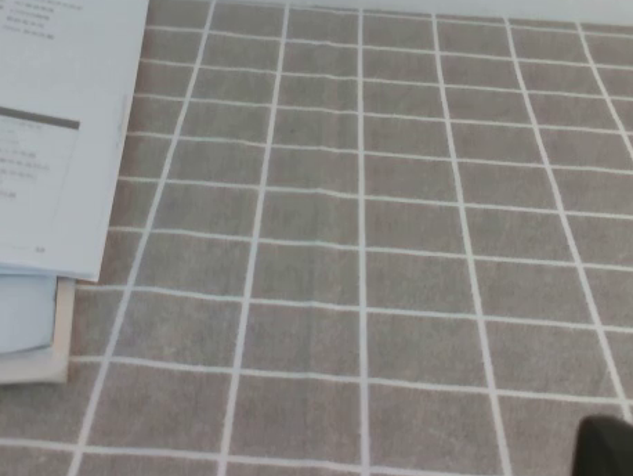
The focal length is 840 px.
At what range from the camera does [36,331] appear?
307mm

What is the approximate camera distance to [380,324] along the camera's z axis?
0.337 meters

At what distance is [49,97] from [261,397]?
0.205 metres

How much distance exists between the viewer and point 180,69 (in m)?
0.485

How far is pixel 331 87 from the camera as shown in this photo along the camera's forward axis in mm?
482

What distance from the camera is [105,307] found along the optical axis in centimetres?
33.2

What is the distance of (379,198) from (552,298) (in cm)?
9.5

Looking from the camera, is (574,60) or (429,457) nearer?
(429,457)

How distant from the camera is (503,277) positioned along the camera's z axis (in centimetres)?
36.6

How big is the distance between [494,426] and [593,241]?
12.7 cm

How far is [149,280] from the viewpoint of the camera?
347 mm

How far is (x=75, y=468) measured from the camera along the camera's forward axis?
0.275m

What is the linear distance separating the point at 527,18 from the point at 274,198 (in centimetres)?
26.5

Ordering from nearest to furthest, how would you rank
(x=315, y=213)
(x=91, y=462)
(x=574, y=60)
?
(x=91, y=462) → (x=315, y=213) → (x=574, y=60)

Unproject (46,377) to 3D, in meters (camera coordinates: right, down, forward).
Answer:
(-0.095, 0.049, 0.295)

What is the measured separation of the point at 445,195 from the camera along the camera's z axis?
40.9 centimetres

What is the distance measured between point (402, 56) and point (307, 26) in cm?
6.7

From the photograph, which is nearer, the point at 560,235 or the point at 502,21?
the point at 560,235

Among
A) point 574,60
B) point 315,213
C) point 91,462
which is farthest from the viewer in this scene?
point 574,60

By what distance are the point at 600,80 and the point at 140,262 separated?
12.13 inches

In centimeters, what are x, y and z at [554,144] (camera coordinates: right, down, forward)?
(12.7, -5.0, 45.2)

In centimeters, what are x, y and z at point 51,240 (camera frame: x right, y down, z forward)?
(-10.8, 0.1, 34.0)

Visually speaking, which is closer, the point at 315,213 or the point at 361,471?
the point at 361,471
